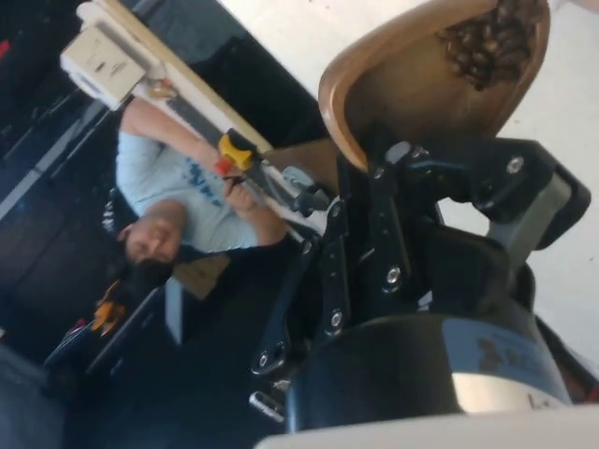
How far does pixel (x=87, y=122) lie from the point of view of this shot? 4.36 meters
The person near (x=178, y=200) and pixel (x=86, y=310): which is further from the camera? pixel (x=86, y=310)
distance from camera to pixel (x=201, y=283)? 3.49 meters
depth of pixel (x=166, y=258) 1.82 meters
